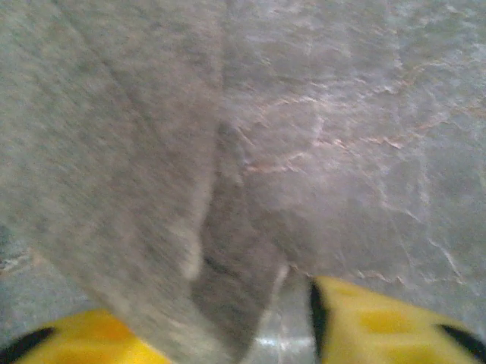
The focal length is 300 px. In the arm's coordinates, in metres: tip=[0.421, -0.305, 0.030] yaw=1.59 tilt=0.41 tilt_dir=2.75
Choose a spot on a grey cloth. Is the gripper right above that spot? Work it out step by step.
Grey cloth: pixel (196, 148)
Spot straight below the gripper: (238, 279)
Offset right in the picture ≈ -0.013 m
Offset up in the picture ≈ 0.045 m
Picture right, in the arm's axes = (cos(yaw), sin(yaw)) = (cos(1.59), sin(1.59)) = (-0.019, 1.000)
Picture up, in the arm's axes = (-sin(yaw), cos(yaw)) = (-1.000, -0.019)
Move = offset right × picture right + offset up × picture up = -0.013 × (-0.019, 1.000) + 0.045 × (-1.000, -0.019) = (-0.045, -0.014) m
New position = tip + move = (0.421, -0.305) + (-0.045, -0.014) = (0.376, -0.319) m
Length of the move = √((-0.045)² + (-0.014)²) = 0.047 m
Lined up (within 0.02 m)? 0.047 ≥ 0.02, so no
